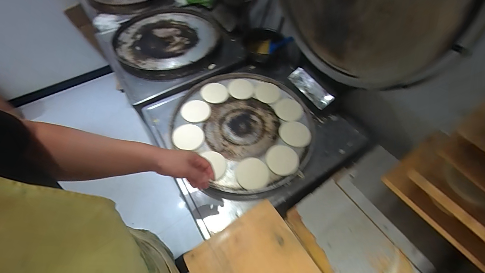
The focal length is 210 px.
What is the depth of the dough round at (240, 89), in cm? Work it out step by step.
Edge pixels: (227, 89), (254, 89)
Physical size ≈ 10.8 cm
Size in pixels = 254 − 227 = 27 px
Depth = focal length × physical size ÷ size in pixels = 210 × 10.8 ÷ 27 = 84.0 cm
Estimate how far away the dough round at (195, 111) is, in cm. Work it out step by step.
Edge pixels: (180, 111), (211, 111)
Physical size ≈ 12.0 cm
Size in pixels = 211 − 180 = 31 px
Depth = focal length × physical size ÷ size in pixels = 210 × 12.0 ÷ 31 = 81.3 cm
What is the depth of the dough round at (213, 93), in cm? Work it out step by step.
Edge pixels: (200, 93), (228, 93)
Physical size ≈ 11.6 cm
Size in pixels = 228 − 200 = 28 px
Depth = focal length × physical size ÷ size in pixels = 210 × 11.6 ÷ 28 = 87.0 cm
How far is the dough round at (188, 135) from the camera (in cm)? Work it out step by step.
Edge pixels: (171, 137), (204, 137)
Physical size ≈ 11.7 cm
Size in pixels = 204 − 171 = 33 px
Depth = focal length × physical size ÷ size in pixels = 210 × 11.7 ÷ 33 = 74.5 cm
